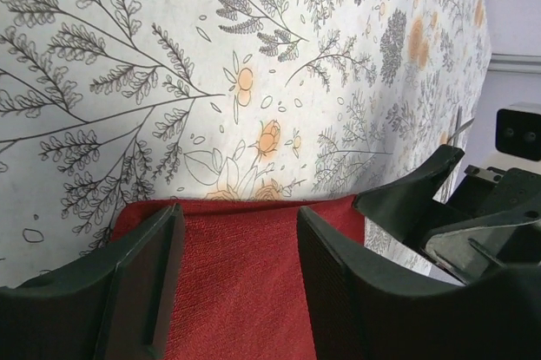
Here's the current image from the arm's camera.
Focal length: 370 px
[request] What left-right shift would put the TCP in line with the cloth near (240,326)? Reply in plain English.
[reply] Probably 0.2 centimeters to the right.
